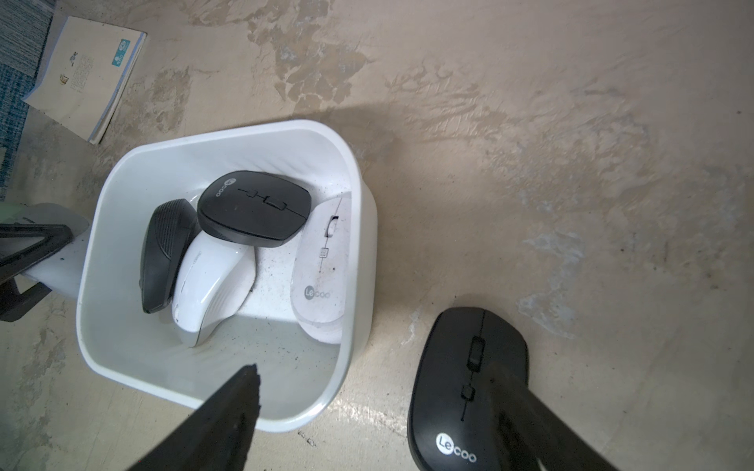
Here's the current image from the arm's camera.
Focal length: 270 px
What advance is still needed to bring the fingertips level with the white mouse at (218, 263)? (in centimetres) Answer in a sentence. The remaining forward travel before the fingers are even with the white mouse at (218, 263) is 12cm.
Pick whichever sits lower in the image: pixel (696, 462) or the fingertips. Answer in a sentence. Pixel (696, 462) is lower in the image.
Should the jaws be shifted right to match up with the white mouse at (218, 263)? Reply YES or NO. NO
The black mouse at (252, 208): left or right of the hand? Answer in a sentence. In this image, the black mouse at (252, 208) sits on the gripper's left.
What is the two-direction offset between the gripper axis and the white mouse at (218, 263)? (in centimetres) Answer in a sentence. Aligning the claw with the white mouse at (218, 263) in gripper coordinates takes 13cm to the left and 3cm down.
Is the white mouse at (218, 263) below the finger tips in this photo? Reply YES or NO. NO.
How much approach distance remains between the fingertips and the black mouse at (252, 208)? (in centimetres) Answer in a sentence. For the fingertips to be even with the black mouse at (252, 208), the arm must advance 13cm.
